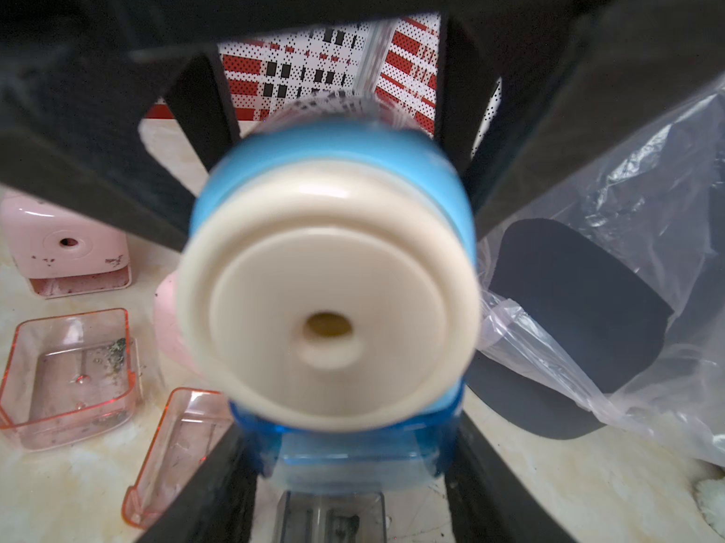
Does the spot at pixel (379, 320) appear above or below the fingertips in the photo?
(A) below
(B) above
B
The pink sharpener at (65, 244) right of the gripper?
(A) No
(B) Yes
A
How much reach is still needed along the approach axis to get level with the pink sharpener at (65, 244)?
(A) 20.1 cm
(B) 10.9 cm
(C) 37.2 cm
B
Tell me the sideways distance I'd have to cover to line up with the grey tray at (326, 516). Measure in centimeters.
Left by 1.3 cm.
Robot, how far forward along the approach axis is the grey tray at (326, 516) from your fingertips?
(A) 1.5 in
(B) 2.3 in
A
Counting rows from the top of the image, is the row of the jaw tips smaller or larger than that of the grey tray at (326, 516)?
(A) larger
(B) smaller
B
